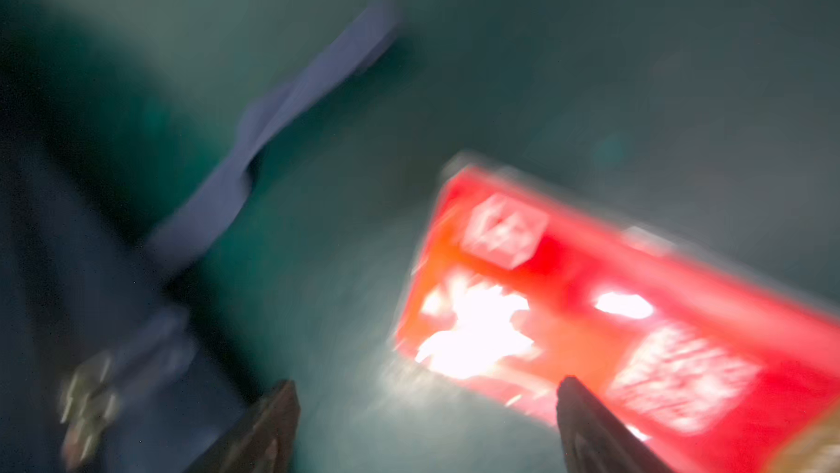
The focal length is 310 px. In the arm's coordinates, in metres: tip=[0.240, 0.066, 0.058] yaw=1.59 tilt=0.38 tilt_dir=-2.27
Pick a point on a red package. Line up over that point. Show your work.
Red package: pixel (593, 309)
Going straight down, the gripper lands at: (446, 317)
Offset right in the image ≈ 0.056 m
Offset up in the image ≈ 0.012 m
Image right, in the arm's axes = (cos(yaw), sin(yaw)) = (cos(1.59), sin(1.59)) = (-0.019, 1.000)
Image up, in the arm's axes = (-sin(yaw), cos(yaw)) = (-1.000, -0.019)
Move = offset right · image right + offset up · image up = 0.056 · (-0.019, 1.000) + 0.012 · (-1.000, -0.019) = (-0.013, 0.056) m
Goal = tip + move = (0.240, 0.066) + (-0.013, 0.056) = (0.227, 0.122) m
Length of the move = √((-0.013)² + 0.056²) = 0.057 m
Lined up already (within 0.02 m)? 0.057 ≥ 0.02, so no
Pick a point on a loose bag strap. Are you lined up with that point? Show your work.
Loose bag strap: pixel (279, 111)
Going straight down, the gripper lands at: (446, 317)
Offset right in the image ≈ -0.077 m
Offset up in the image ≈ 0.083 m
Image right, in the arm's axes = (cos(yaw), sin(yaw)) = (cos(1.59), sin(1.59)) = (-0.019, 1.000)
Image up, in the arm's axes = (-sin(yaw), cos(yaw)) = (-1.000, -0.019)
Move = offset right · image right + offset up · image up = -0.077 · (-0.019, 1.000) + 0.083 · (-1.000, -0.019) = (-0.082, -0.079) m
Goal = tip + move = (0.240, 0.066) + (-0.082, -0.079) = (0.158, -0.013) m
Length of the move = √((-0.082)² + (-0.079)²) = 0.114 m
Lined up (within 0.02 m)? 0.114 ≥ 0.02, so no
